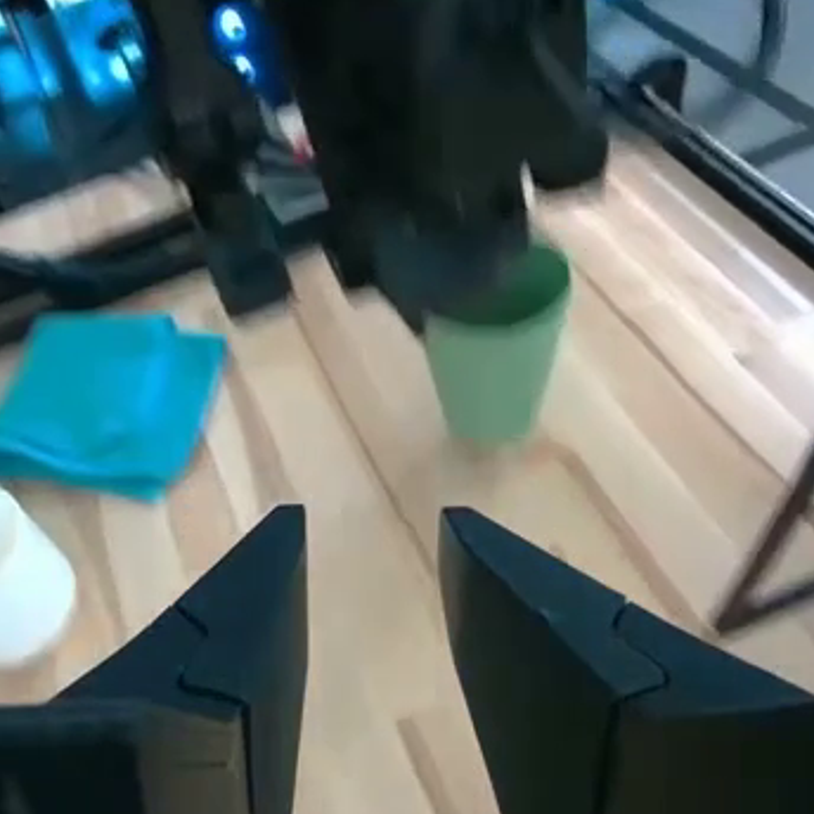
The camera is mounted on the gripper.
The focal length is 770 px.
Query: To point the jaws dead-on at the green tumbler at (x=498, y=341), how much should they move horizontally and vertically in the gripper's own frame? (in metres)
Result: 0.085 to the right, 0.057 down
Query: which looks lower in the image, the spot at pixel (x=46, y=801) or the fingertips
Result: the spot at pixel (x=46, y=801)
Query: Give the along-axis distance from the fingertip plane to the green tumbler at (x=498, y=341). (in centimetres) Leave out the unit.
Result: 30.7
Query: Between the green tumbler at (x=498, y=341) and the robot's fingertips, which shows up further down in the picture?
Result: the robot's fingertips
